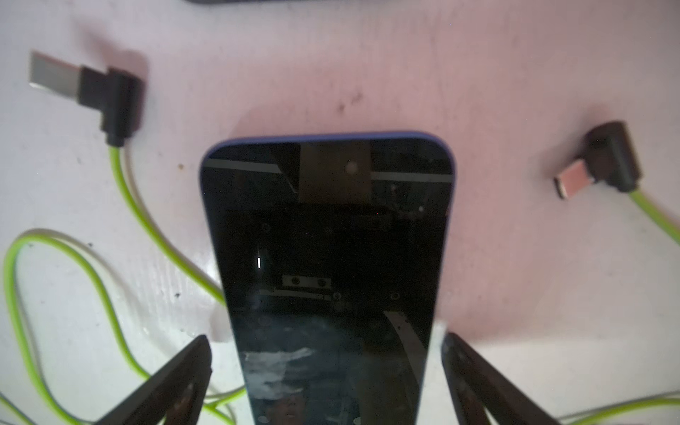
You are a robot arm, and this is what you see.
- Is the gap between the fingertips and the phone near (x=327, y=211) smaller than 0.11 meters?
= Yes.
